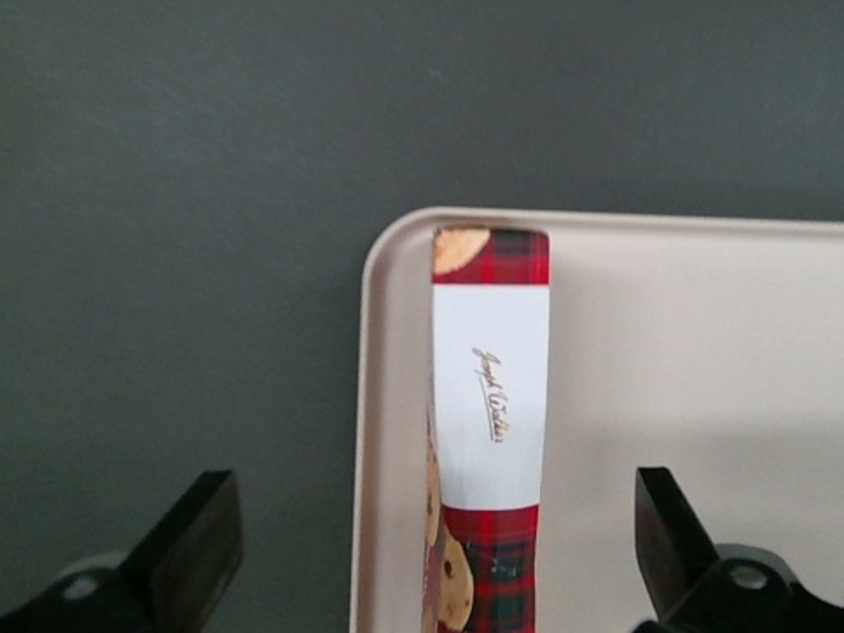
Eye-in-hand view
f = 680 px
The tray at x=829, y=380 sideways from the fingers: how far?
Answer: right 7 in
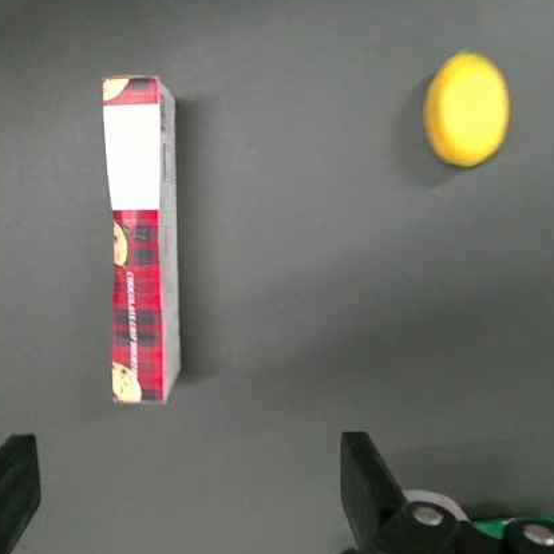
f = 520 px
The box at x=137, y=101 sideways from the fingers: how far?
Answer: left 2 in
